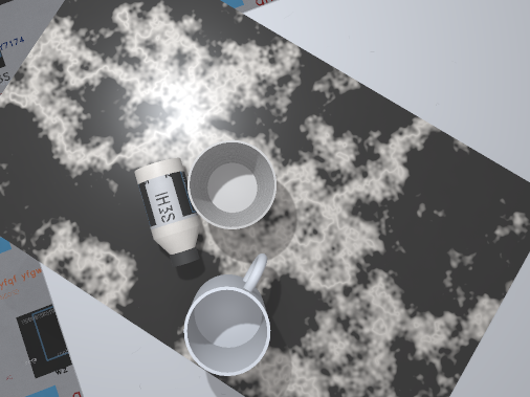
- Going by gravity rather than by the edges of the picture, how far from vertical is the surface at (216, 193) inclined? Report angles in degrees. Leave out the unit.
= 90
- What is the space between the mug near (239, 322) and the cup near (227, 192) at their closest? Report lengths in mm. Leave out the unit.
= 36
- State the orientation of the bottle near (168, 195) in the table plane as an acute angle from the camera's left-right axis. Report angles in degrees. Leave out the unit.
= 73
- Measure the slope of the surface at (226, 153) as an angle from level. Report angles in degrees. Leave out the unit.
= 81
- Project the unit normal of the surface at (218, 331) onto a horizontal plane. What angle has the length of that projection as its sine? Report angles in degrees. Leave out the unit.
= 0
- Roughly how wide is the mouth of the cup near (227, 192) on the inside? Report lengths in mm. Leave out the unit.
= 82
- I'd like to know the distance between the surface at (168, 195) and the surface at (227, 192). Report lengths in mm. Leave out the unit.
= 79
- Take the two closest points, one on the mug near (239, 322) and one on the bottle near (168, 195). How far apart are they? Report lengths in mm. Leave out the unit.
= 27
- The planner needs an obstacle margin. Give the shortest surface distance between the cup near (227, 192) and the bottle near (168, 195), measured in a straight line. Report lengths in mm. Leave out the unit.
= 9
